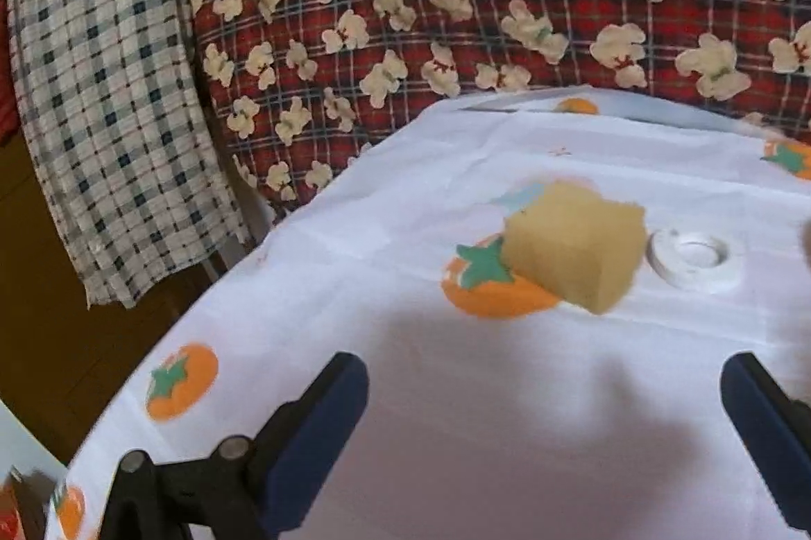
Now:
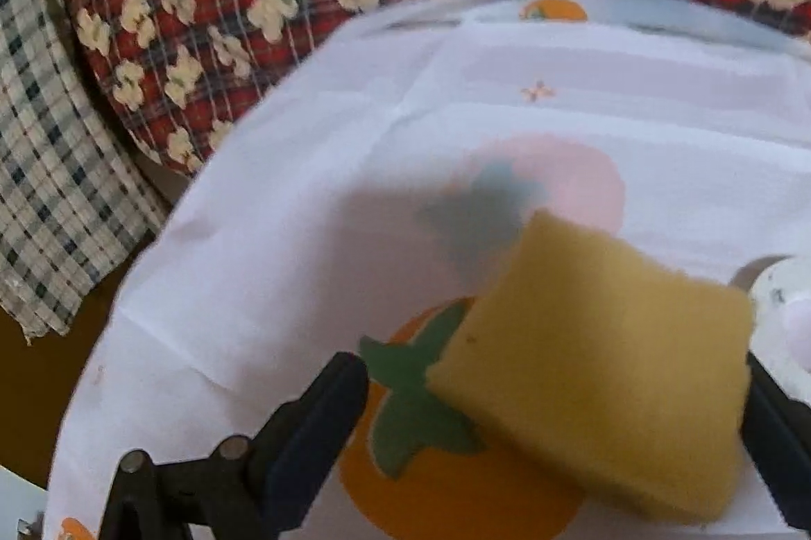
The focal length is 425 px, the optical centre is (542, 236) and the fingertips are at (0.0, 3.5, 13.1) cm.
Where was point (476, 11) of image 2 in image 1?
[526, 104]
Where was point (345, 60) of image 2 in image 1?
[436, 124]
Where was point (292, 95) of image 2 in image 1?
[402, 139]
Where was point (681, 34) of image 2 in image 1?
[659, 123]
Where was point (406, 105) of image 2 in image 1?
[482, 153]
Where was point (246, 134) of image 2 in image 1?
[374, 156]
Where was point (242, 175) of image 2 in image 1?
[376, 174]
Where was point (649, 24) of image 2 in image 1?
[638, 117]
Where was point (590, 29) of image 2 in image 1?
[598, 118]
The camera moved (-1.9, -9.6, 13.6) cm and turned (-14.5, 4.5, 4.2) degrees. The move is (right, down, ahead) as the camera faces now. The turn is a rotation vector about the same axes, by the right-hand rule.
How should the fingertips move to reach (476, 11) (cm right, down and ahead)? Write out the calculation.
Same point in image 1: (526, 104)
Lens distortion: too large to triangulate
Depth ≈ 28.7 cm
Right of the camera ≈ -5.1 cm
Down from the camera ≈ -17.1 cm
Offset = (right, down, depth) − fingertips = (-5.1, -17.1, 28.7) − (0.0, 3.5, 13.1) = (-5.1, -20.6, 15.6) cm
Would closing now pinch that exact spot? no
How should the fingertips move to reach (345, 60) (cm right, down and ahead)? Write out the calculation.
Same point in image 1: (436, 124)
Lens distortion: too large to triangulate
Depth ≈ 26.1 cm
Right of the camera ≈ -14.1 cm
Down from the camera ≈ -12.6 cm
Offset = (right, down, depth) − fingertips = (-14.1, -12.6, 26.1) − (0.0, 3.5, 13.1) = (-14.1, -16.1, 13.0) cm
Would closing now pinch that exact spot? no
